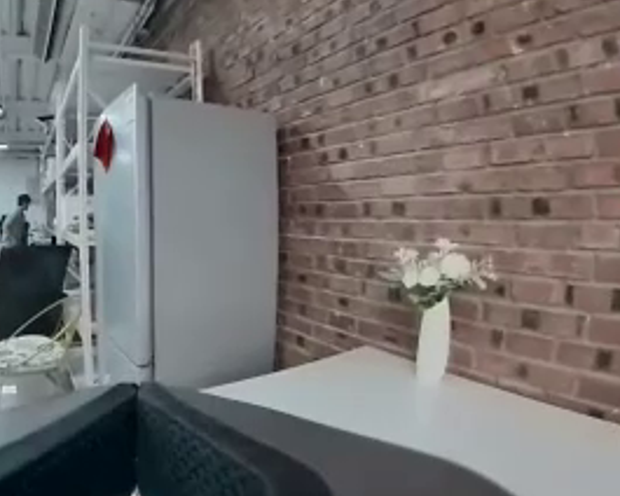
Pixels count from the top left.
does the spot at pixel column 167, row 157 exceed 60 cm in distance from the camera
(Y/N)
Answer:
Y
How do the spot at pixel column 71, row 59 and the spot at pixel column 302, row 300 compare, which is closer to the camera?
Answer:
the spot at pixel column 302, row 300
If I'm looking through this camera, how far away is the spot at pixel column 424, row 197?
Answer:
100 cm
